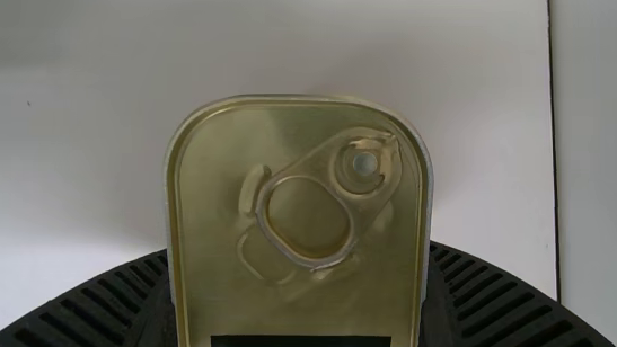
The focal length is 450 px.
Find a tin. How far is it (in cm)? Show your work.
Location: (301, 293)
Edges: (173, 295), (424, 295)
Size in pixels = 424 - 173 = 251 px
True size ≈ 5.0 cm
Distance from the camera = focal length * true size / size in pixels = 450 * 5.0 / 251 = 9.0 cm
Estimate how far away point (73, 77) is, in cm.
13.4
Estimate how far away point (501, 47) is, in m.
0.156
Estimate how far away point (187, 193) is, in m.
0.083
